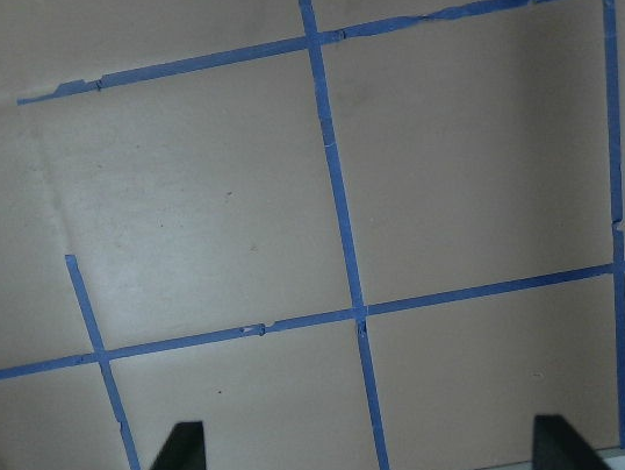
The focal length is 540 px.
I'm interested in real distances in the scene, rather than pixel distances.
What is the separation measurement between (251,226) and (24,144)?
0.205 metres

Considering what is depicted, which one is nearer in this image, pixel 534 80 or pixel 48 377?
pixel 534 80

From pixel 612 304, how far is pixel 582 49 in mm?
234

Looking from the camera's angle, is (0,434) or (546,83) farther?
(0,434)

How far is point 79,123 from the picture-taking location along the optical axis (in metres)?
0.465

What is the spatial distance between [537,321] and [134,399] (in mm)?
396

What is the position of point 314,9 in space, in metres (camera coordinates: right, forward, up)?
(0.001, 0.437, 0.182)

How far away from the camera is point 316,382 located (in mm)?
526

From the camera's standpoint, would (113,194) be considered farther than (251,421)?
No

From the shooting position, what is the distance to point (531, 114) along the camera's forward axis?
45.6cm

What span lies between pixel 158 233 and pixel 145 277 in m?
0.045

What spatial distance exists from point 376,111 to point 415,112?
0.107 feet

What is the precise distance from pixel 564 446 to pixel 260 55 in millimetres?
391

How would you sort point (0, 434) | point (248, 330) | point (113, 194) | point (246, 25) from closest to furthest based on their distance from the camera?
point (246, 25), point (113, 194), point (248, 330), point (0, 434)

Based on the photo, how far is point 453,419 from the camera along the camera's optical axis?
0.535 m

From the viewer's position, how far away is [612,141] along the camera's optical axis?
1.511ft

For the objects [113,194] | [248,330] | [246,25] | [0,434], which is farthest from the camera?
[0,434]

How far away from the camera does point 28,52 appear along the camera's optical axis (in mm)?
450

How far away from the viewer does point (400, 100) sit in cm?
45.5

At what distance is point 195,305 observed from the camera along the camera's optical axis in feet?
1.663

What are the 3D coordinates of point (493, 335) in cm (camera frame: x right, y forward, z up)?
(17.2, 51.1, -9.6)

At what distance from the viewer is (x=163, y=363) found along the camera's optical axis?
52.3 centimetres

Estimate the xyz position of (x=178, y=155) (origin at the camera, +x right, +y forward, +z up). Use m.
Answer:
(-0.116, 0.470, 0.069)
